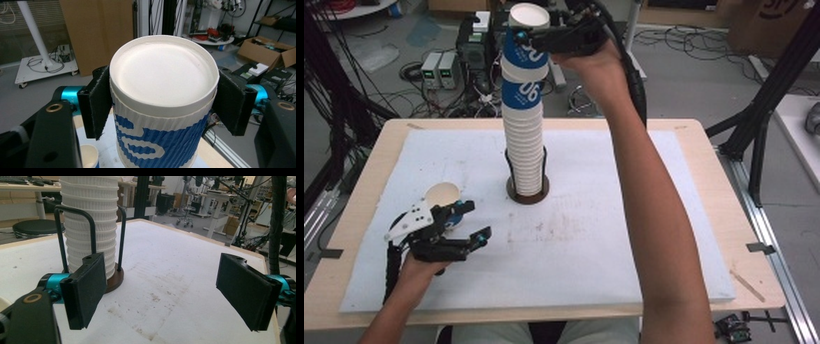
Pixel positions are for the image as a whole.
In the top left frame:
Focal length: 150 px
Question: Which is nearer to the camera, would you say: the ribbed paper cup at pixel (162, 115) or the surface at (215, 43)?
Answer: ribbed paper cup at pixel (162, 115)

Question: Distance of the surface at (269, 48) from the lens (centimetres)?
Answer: 209.8

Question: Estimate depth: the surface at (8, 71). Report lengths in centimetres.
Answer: 201.2

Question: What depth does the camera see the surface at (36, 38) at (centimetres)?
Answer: 172.7

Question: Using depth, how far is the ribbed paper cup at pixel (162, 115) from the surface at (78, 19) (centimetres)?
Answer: 181.5

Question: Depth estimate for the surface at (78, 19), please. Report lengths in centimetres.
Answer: 158.2

